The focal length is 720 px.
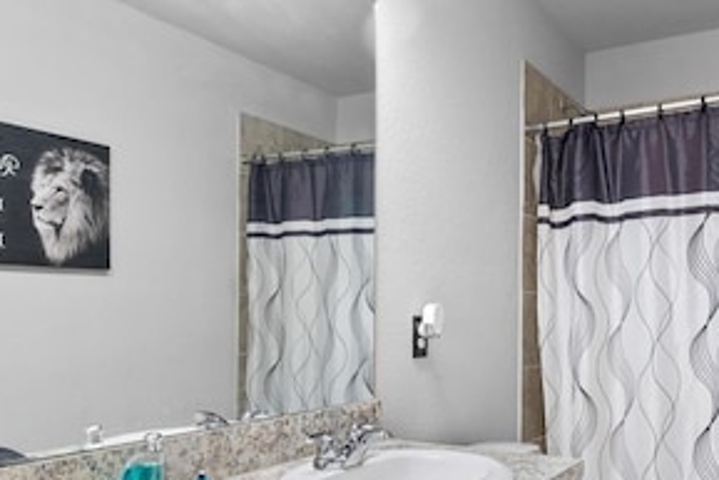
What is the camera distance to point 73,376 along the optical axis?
1233 mm

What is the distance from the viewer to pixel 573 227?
2.62m

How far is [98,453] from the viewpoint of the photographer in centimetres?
123

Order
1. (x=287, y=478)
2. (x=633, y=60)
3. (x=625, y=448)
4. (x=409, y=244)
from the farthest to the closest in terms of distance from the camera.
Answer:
(x=633, y=60) > (x=625, y=448) > (x=409, y=244) > (x=287, y=478)

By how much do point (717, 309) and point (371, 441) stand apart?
132 centimetres

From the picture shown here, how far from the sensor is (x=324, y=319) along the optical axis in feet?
5.87

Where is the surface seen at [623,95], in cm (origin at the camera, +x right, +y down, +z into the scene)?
(123, -66, 332)

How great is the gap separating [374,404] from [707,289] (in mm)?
1248

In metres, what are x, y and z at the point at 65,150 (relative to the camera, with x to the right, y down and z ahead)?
(-0.47, -0.14, 1.24)

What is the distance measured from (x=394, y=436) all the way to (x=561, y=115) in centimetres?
175

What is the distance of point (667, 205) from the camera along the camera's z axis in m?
2.43

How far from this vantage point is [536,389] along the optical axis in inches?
106

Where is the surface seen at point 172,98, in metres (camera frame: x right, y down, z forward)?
(-0.35, -0.26, 1.44)

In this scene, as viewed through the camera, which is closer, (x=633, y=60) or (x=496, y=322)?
(x=496, y=322)

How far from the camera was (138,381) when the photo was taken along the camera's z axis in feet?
4.40

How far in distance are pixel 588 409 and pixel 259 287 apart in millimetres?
1455

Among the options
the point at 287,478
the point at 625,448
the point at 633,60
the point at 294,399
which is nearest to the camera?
the point at 287,478

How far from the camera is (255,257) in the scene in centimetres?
161

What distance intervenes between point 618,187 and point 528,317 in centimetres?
58

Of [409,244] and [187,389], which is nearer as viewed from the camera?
[187,389]

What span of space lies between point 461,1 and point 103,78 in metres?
1.39

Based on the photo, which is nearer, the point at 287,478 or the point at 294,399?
the point at 287,478

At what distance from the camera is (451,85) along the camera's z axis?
7.47 feet
